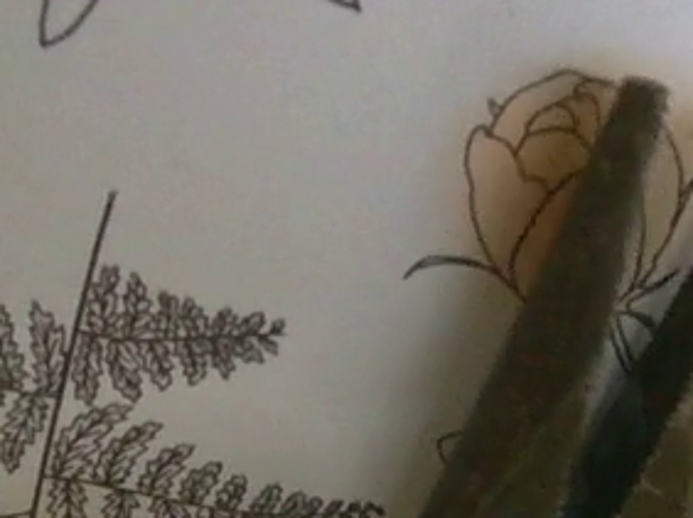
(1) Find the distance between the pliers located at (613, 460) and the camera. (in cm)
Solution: 6.9
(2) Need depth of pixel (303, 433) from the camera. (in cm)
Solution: 8.1
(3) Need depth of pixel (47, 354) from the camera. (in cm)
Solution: 8.0
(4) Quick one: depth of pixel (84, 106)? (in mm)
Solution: 71
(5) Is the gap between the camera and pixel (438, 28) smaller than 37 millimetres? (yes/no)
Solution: No
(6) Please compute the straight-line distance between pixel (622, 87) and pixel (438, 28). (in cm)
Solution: 1.3
